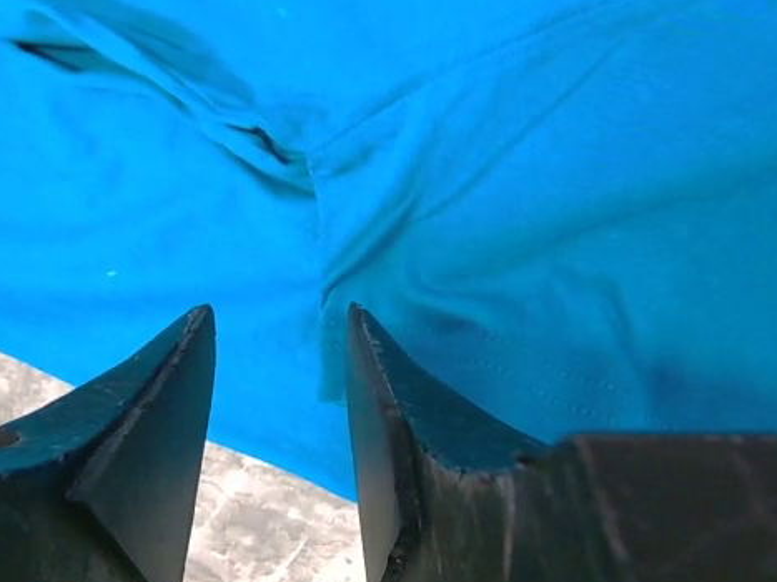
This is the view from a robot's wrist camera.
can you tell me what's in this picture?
a gripper's dark fingers are over a wrinkled blue cloth with stitched seams, lying on a mottled light grey and beige surface.

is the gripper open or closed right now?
open

how far r the fingers from the creased cloth at (421, 49)
around 0.084 m

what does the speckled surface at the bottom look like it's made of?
stone or something stone-like

